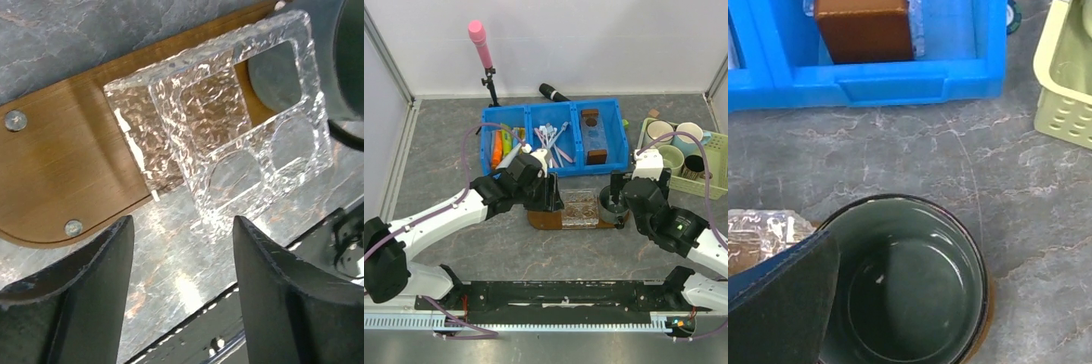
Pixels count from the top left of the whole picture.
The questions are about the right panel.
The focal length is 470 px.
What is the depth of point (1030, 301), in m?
0.33
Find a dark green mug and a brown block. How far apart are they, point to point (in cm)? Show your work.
Dark green mug: at (901, 288), depth ≈ 29.6 cm
Brown block: at (863, 23), depth ≈ 30.1 cm
Gap in the image plane ≈ 17.2 cm
Depth gap = 30.1 - 29.6 = 0.5 cm
Straight-line distance = √(gap in the image plane² + depth gap²) = √(17.2² + 0.5²) = 17.2 cm
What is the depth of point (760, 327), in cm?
9.5
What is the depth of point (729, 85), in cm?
30.1
